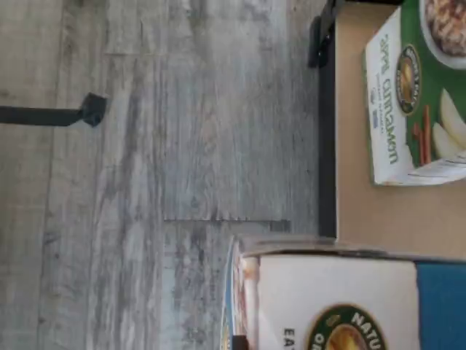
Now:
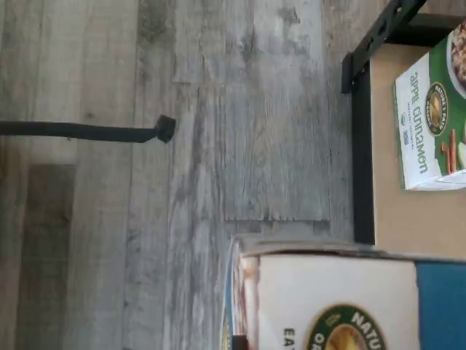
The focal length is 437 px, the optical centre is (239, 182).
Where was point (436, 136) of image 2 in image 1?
[407, 116]
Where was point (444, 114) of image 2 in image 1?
[417, 86]
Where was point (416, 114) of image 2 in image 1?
[385, 88]
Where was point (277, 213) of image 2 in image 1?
[226, 211]
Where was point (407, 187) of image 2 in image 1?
[376, 181]
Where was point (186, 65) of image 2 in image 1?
[121, 34]
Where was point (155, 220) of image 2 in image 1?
[78, 220]
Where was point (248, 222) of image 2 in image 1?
[192, 222]
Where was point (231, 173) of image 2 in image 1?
[172, 163]
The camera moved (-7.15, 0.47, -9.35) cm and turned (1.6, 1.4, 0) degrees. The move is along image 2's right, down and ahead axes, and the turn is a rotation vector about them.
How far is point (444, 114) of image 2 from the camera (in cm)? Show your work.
In image 1: (417, 86)
Lens distortion: small
With the camera's turn undone = (417, 86) rotated by (-1.6, -1.4, 0) degrees = (404, 100)
Parallax in x = 404 - 444 = -40 px
Pixels from centre = 404 - 239 = 165 px
Depth = (focal length × move right - pixels from centre × move ahead) / parallax = (437 × (-7.15) - 165 × (-9.35)) / (-40) = (-3124.55 - (-1542.75)) / (-40) = -1581.8 / (-40) = 39.5 cm
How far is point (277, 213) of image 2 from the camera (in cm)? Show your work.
In image 1: (226, 211)
Lens distortion: small
With the camera's turn undone = (226, 211) rotated by (-1.6, -1.4, 0) degrees = (215, 223)
Parallax in x = 215 - 277 = -62 px
Pixels from centre = 215 - 239 = -24 px
Depth = (focal length × move right - pixels from centre × move ahead) / parallax = (437 × (-7.15) - (-24) × (-9.35)) / (-62) = (-3124.55 - 224.4) / (-62) = -3348.95 / (-62) = 54.0 cm
